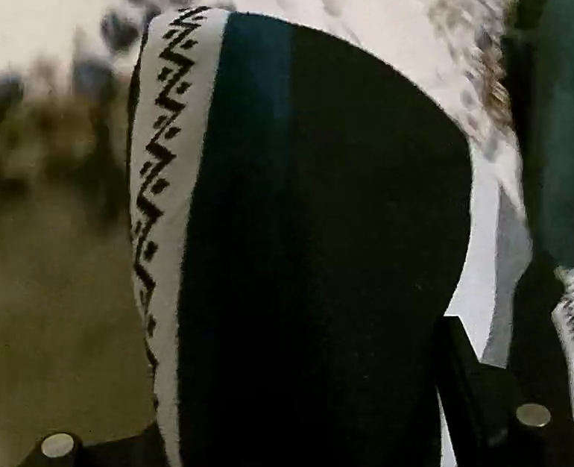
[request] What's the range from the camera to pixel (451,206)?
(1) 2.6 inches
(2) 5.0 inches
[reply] (2)
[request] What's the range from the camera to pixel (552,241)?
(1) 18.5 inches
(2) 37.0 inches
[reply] (1)
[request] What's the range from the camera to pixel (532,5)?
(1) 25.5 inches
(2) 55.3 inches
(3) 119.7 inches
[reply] (1)
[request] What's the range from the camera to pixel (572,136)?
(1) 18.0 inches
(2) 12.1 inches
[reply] (1)
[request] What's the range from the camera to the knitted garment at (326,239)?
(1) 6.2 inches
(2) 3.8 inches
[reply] (2)
